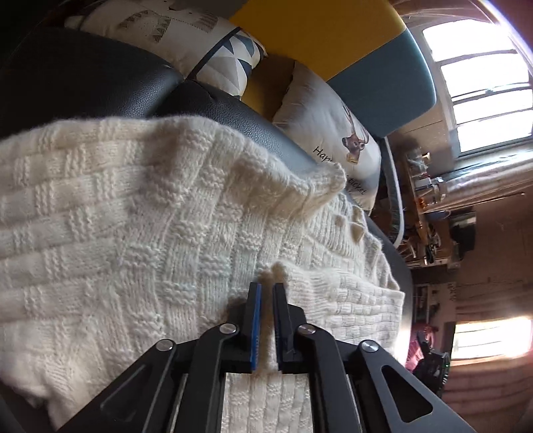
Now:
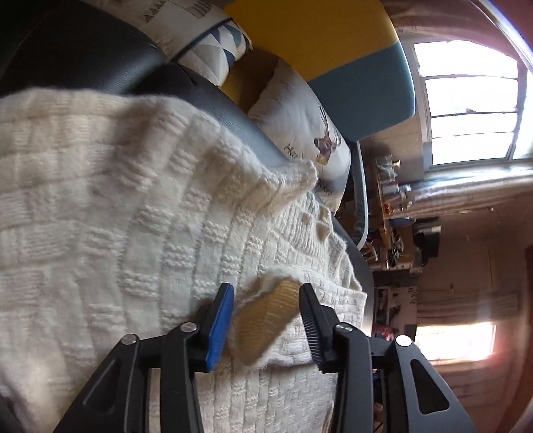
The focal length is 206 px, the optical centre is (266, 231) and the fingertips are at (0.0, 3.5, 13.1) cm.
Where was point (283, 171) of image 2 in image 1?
[312, 176]
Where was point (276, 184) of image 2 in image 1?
[306, 189]
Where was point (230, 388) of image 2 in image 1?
[265, 389]
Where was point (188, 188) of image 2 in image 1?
[220, 200]
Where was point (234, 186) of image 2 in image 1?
[265, 195]
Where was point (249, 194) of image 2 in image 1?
[280, 202]
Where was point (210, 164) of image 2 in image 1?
[239, 176]
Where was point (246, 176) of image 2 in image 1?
[276, 185]
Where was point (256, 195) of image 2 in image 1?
[287, 202]
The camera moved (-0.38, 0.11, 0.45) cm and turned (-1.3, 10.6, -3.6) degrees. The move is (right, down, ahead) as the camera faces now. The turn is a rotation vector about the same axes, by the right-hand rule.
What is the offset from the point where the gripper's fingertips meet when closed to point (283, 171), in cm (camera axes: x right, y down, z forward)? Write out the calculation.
In image 1: (312, 176)
Lens distortion: small
Without the rotation = (312, 176) rotated by (1.3, -10.6, 3.6) degrees = (277, 174)
Disparity in x = 277 - 283 = -6 px, too small to triangulate
Depth ≈ 16.5 cm
Right of the camera ≈ 1.4 cm
Down from the camera ≈ -5.0 cm
From the fingertips = (right, down, depth) - fingertips = (1.4, -5.0, 16.5) - (0.0, 3.5, 13.1) = (1.4, -8.5, 3.4) cm
Would the fingertips close on that exact spot? no
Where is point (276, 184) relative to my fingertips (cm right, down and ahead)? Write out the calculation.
In image 1: (306, 189)
Lens distortion: small
Without the rotation = (306, 189) rotated by (1.3, -10.6, 3.6) degrees = (270, 186)
Disparity in x = 270 - 276 = -6 px, too small to triangulate
Depth ≈ 15.3 cm
Right of the camera = (x - centre x) · depth / focal length = (276 - 266) · 15.3 / 206 = 0.7 cm
Down from the camera = (y - centre y) · depth / focal length = (184 - 231) · 15.3 / 206 = -3.5 cm
From the fingertips = (right, down, depth) - fingertips = (0.7, -3.5, 15.3) - (0.0, 3.5, 13.1) = (0.7, -7.0, 2.2) cm
Would the fingertips close on that exact spot? no
